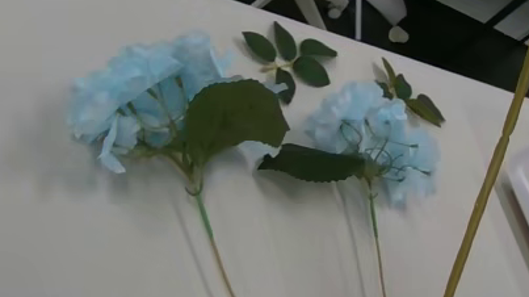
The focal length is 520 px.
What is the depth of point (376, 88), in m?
0.523
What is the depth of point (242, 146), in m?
0.493
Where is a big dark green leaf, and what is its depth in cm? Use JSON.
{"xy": [296, 160], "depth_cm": 48.1}
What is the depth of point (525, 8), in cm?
327.3
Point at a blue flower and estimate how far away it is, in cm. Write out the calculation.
Pixel: (366, 120)
Endpoints: (325, 98), (432, 178)
Apparent size = √((432 - 325)² + (178 - 98)²) = 134 px
Actual size ≈ 14.3 cm
Depth = focal length · actual size / apparent size = 520 · 14.3 / 134 = 55.5 cm
